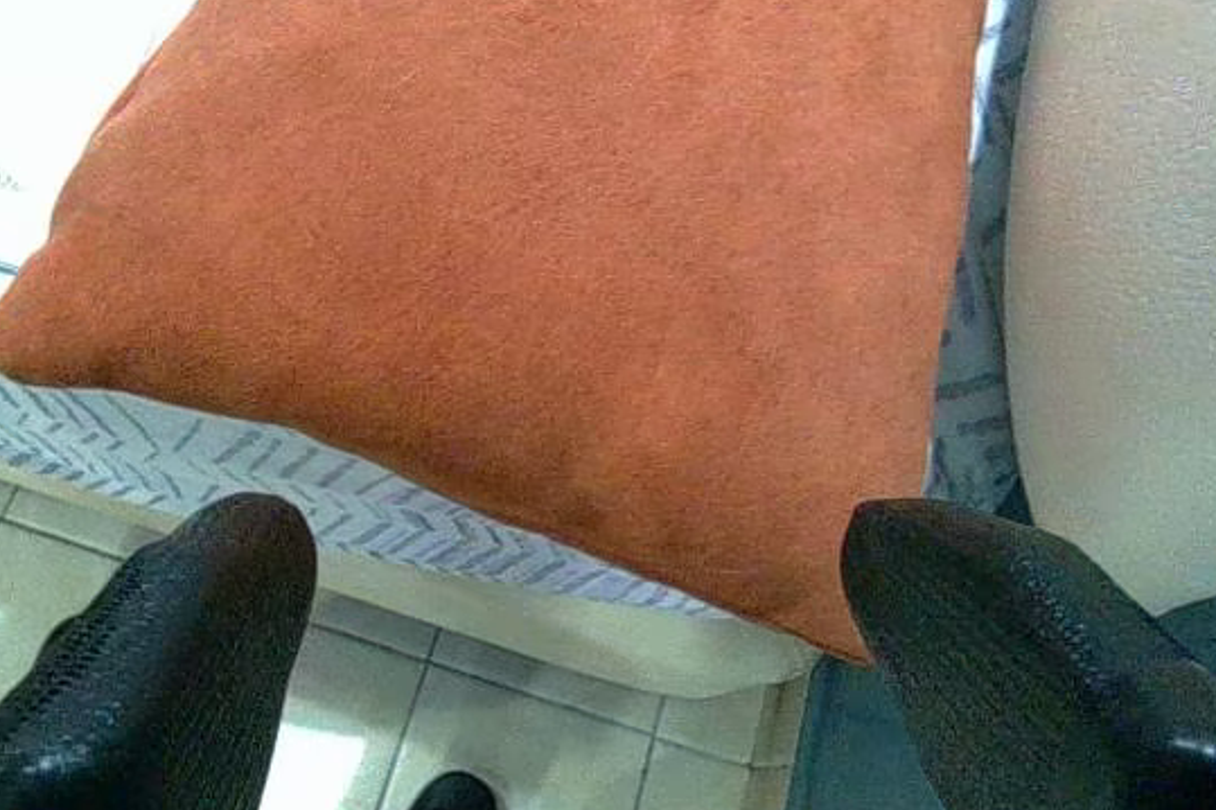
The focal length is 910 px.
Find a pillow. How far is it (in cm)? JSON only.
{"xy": [565, 224], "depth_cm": 19.6}
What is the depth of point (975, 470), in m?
0.314
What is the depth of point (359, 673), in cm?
68.5
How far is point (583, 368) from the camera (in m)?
0.198
